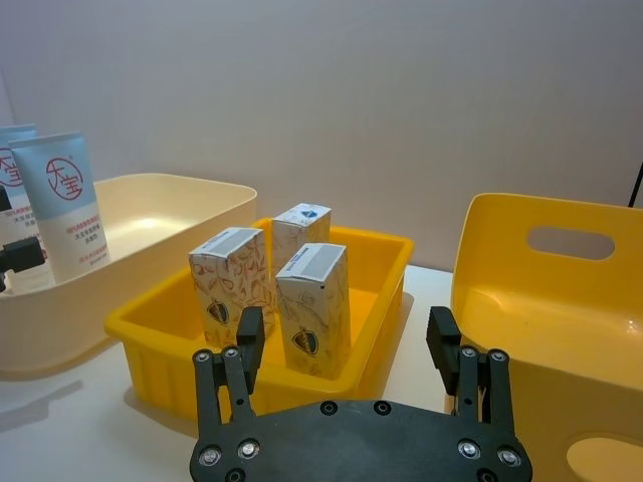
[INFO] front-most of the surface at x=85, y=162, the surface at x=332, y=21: the surface at x=85, y=162
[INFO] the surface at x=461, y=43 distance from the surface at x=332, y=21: 5.9in
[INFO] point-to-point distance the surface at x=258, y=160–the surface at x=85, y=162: 9.3in
